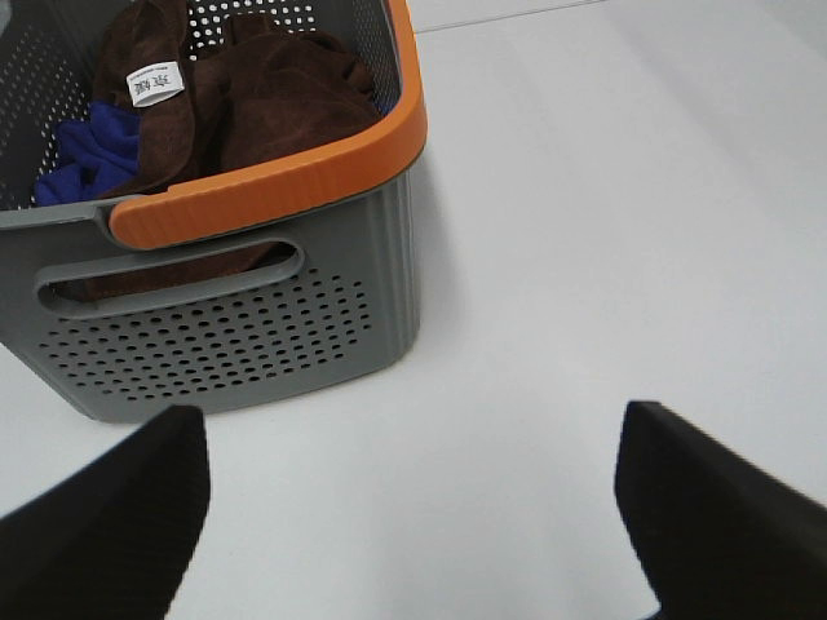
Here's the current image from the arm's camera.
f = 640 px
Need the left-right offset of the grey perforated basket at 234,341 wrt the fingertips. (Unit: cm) Left: 9.3 cm
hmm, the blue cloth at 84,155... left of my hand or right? Left
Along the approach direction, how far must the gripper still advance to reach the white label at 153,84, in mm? ~332 mm
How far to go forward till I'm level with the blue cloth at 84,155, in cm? ~36.0 cm
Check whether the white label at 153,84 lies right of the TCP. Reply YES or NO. NO
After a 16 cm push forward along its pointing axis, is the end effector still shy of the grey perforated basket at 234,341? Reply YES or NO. YES
